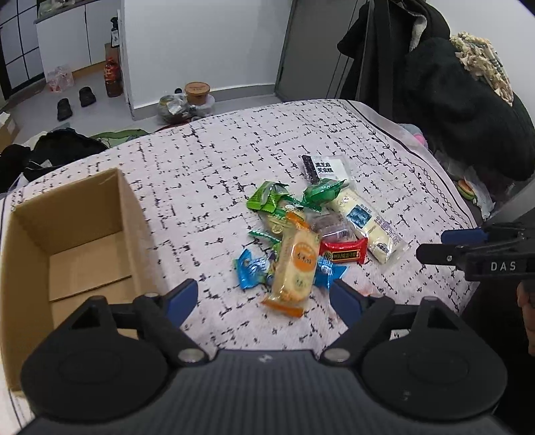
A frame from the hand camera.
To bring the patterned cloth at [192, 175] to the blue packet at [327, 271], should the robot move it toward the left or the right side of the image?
right

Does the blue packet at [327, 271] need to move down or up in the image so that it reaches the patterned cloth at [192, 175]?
up

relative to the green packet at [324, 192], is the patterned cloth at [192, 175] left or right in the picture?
left

